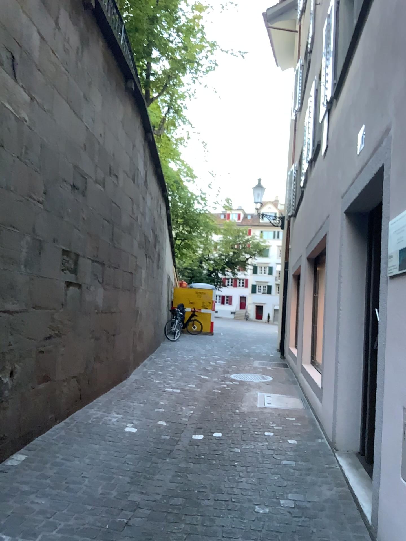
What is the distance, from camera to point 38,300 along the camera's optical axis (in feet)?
12.4

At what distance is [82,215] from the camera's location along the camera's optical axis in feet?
15.9

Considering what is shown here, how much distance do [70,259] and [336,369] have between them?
2.76 metres

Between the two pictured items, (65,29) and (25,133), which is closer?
(25,133)

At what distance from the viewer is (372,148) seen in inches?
114

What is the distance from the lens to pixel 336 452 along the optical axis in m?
3.77

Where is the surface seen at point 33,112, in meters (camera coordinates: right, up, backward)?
(-1.39, 1.26, -3.73)

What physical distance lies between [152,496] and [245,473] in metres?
0.75

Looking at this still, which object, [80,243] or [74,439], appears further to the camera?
[80,243]

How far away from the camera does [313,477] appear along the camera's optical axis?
3.24 meters

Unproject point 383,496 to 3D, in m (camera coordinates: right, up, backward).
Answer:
(0.88, -1.13, -2.20)

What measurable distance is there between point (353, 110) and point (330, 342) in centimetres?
213

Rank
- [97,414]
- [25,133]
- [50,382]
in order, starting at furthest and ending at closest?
[97,414] → [50,382] → [25,133]

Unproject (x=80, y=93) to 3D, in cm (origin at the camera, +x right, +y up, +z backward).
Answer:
(-125, 177, -466)

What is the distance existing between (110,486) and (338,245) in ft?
8.97

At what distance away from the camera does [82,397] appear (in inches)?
194

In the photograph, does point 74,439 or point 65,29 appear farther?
point 65,29

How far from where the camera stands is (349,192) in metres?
3.56

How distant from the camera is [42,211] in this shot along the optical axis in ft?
12.6

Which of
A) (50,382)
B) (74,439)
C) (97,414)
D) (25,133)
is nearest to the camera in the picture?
(25,133)

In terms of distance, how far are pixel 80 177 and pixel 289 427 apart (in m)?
3.36

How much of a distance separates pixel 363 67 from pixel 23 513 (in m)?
3.67

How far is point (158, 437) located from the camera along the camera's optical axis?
405 centimetres
